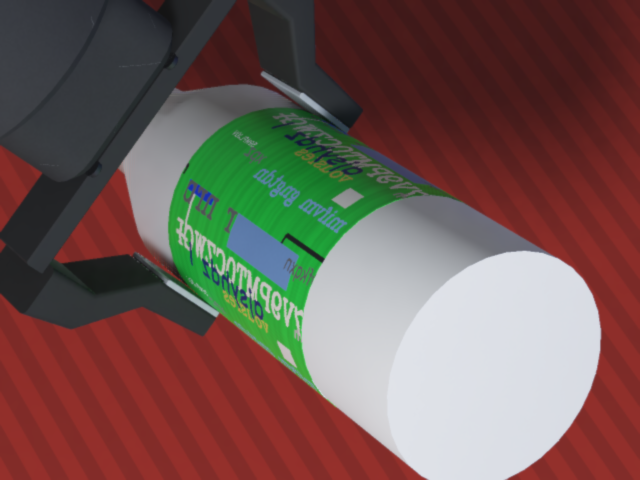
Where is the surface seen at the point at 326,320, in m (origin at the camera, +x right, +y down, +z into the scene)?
(0.002, 0.019, 0.483)

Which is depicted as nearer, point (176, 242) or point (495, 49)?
point (176, 242)

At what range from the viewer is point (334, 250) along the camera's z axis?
0.489m

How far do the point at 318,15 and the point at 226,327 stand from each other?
0.127m

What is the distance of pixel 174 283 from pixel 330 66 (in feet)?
0.694

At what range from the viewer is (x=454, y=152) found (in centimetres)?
72.7

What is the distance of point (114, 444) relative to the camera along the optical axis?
26.88 inches

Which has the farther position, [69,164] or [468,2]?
[468,2]

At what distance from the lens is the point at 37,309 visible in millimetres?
526

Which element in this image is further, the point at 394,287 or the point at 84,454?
the point at 84,454

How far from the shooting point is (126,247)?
71.2 cm

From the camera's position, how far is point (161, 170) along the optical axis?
55.9 cm

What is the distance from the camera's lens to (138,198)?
0.569 meters

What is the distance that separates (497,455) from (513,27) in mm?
294

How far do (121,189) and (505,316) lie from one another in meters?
0.277

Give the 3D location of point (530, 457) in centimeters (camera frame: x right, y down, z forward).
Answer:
(5.1, 5.2, 49.0)

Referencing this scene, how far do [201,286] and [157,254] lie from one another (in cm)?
3.0

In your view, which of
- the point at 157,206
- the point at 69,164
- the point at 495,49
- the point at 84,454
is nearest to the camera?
the point at 69,164

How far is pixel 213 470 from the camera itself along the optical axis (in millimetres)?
679

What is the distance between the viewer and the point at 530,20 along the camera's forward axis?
0.748 metres

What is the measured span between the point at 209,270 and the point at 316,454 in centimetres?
16.2

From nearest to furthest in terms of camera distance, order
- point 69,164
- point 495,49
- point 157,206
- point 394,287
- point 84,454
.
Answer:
point 394,287
point 69,164
point 157,206
point 84,454
point 495,49

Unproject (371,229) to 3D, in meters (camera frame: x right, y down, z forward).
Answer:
(0.012, -0.003, 0.486)
